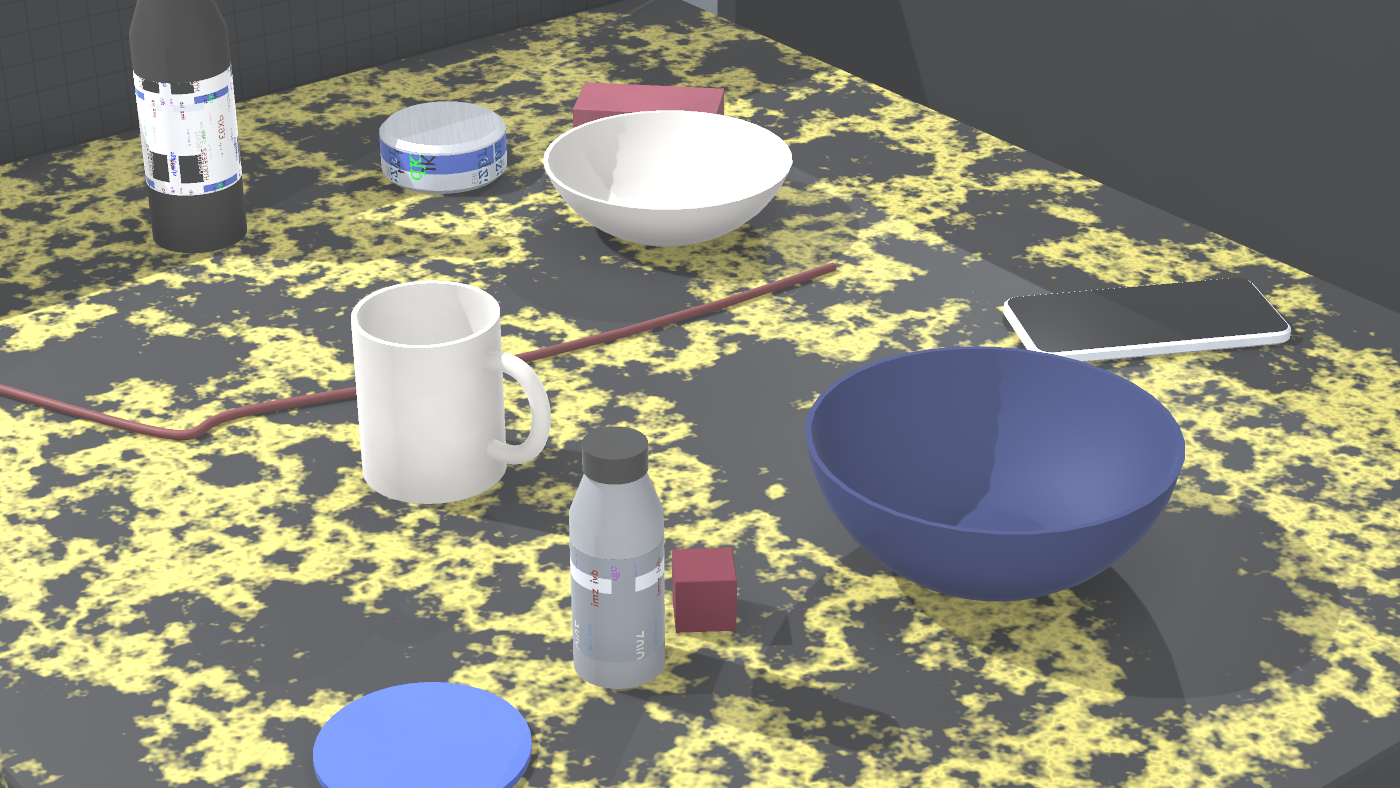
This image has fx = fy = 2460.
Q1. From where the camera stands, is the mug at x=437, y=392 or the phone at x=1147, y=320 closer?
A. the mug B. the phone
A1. A

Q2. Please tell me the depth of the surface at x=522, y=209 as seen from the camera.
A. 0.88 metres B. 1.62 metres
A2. B

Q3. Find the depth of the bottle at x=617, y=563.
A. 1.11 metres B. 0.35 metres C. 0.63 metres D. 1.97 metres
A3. A

